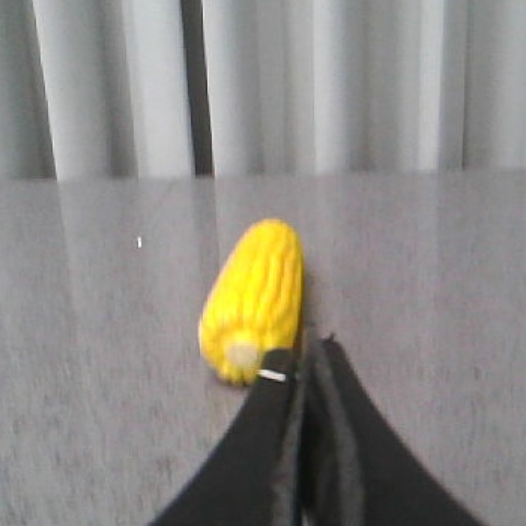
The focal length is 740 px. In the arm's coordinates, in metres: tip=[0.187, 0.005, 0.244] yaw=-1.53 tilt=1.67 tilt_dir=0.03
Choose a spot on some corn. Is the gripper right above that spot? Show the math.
Corn: pixel (253, 308)
Where the gripper would land: below the picture
Error right in the picture: about -0.031 m
Error up in the picture: about 0.247 m
Picture right, in the arm's axes = (cos(yaw), sin(yaw)) = (cos(-1.53), sin(-1.53)) = (0.041, -0.999)
Picture up, in the arm's axes = (-sin(yaw), cos(yaw)) = (0.999, 0.041)
Move = error right * picture right + error up * picture up = -0.031 * (0.041, -0.999) + 0.247 * (0.999, 0.041) = (0.245, 0.041) m
Goal = tip + move = (0.187, 0.005) + (0.245, 0.041) = (0.432, 0.046) m
Length of the move = sqrt(0.245^2 + 0.041^2) = 0.248 m
Lined up (within 0.02 m)? 0.248 >= 0.02, so no
